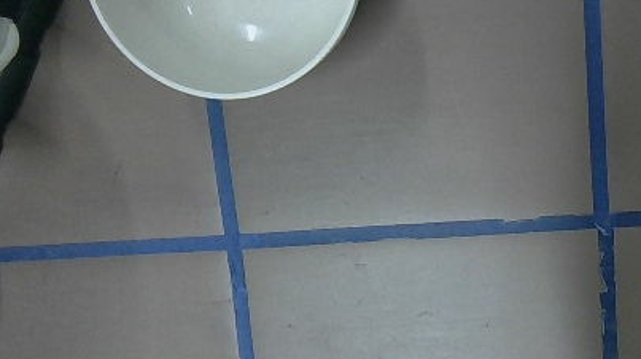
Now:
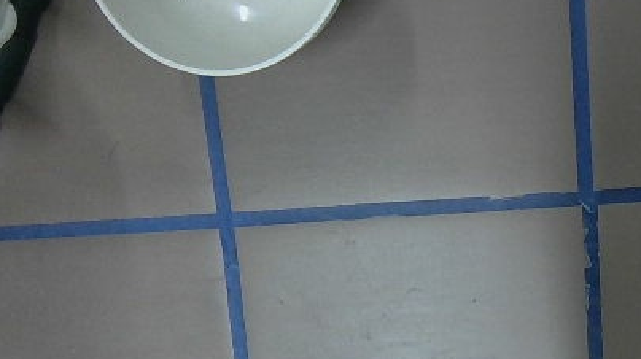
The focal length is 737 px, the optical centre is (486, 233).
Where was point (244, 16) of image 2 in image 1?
[252, 36]
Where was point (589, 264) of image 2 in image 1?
[604, 288]
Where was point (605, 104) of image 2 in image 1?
[621, 124]
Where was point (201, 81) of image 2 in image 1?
[208, 104]
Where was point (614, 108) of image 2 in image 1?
[631, 129]
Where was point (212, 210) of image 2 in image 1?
[219, 232]
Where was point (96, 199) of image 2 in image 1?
[101, 221]
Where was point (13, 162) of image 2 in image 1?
[17, 183]
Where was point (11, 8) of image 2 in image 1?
[14, 28]
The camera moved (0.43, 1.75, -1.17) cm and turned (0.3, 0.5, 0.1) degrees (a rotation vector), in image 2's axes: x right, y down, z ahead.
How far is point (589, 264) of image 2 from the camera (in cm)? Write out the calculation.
Match in image 1: (604, 288)
Lens distortion: small
With the camera's turn undone = (604, 288) rotated by (-0.3, -0.5, -0.1) degrees = (598, 292)
Disparity in y = 292 - 264 = 28 px
Pixels from centre = 292 - 233 = 59 px
Depth = (focal length * move down - pixels from centre * move ahead) / disparity = (737 * 1.75 - 59 * (-1.17)) / 28 = (1289.75 - (-69.03)) / 28 = 1358.78 / 28 = 48.5 cm
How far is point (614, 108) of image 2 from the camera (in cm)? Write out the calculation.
Match in image 1: (631, 129)
Lens distortion: small
With the camera's turn undone = (631, 129) rotated by (-0.3, -0.5, -0.1) degrees = (624, 133)
Disparity in y = 133 - 108 = 25 px
Pixels from centre = 133 - 233 = -100 px
Depth = (focal length * move down - pixels from centre * move ahead) / disparity = (737 * 1.75 - (-100) * (-1.17)) / 25 = (1289.75 - 117) / 25 = 1172.75 / 25 = 46.9 cm
